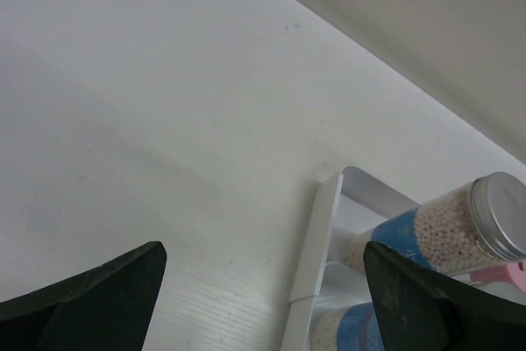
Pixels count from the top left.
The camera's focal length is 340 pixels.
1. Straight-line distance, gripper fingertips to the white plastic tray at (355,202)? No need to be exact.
0.23 m
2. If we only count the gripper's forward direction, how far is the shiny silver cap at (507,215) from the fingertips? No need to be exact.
0.05 m
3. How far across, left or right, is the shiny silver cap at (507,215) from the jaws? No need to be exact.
right by 0.15 m
